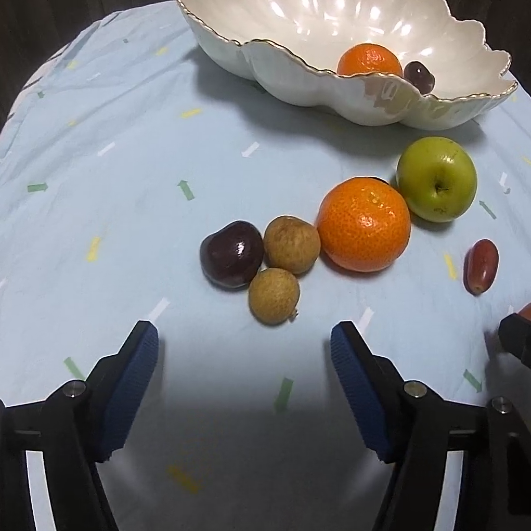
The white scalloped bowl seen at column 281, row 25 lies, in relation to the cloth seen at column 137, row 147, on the right side of it in the image.
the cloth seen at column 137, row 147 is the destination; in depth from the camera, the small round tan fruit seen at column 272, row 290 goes farther
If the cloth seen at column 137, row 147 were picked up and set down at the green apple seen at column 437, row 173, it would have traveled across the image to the right.
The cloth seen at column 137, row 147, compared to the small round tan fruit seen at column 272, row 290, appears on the left side in the image.
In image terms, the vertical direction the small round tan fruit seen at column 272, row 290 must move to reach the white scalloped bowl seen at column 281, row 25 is up.
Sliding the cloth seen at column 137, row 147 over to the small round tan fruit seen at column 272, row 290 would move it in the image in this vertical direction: down.
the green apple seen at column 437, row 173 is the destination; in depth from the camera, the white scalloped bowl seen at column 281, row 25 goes closer
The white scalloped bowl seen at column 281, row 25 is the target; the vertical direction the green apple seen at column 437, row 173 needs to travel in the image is up.
